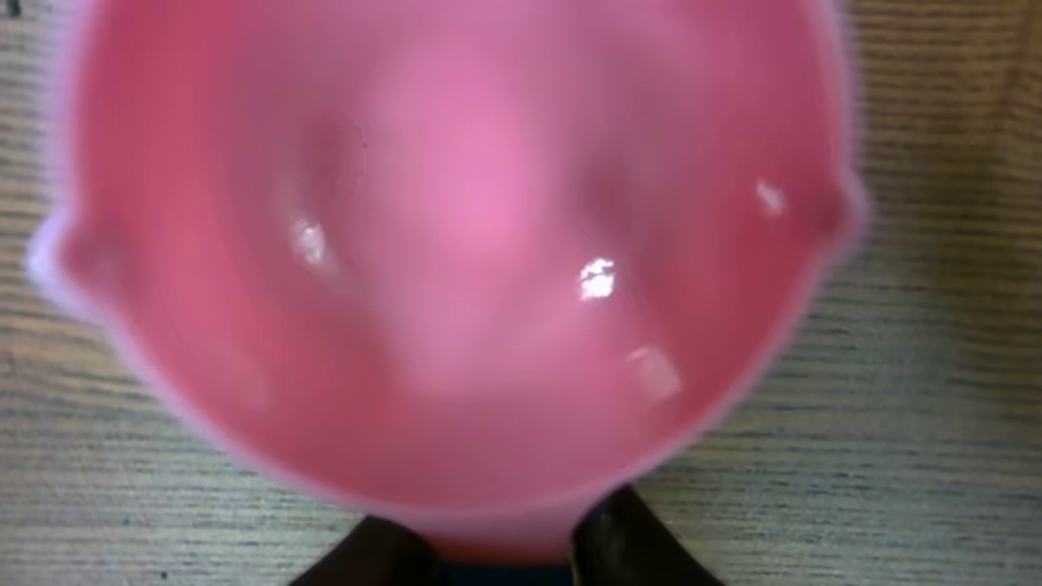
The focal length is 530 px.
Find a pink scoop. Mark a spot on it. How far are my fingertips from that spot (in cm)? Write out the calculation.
Where the fingertips would meet: pixel (517, 480), depth ≈ 9.5 cm
Pink scoop: pixel (446, 230), depth ≈ 8.6 cm
Forward = object depth - fingertip depth = 8.6 - 9.5 = -0.9 cm
Right of the fingertips ≈ -1.1 cm
Down from the fingertips ≈ -4.4 cm
Distance = √(forward² + right² + down²) = √((-0.9)² + (-1.1)² + (-4.4)²) = 4.6 cm
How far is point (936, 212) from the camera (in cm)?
9.2
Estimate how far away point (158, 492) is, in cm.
9.7
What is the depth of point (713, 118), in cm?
8.6
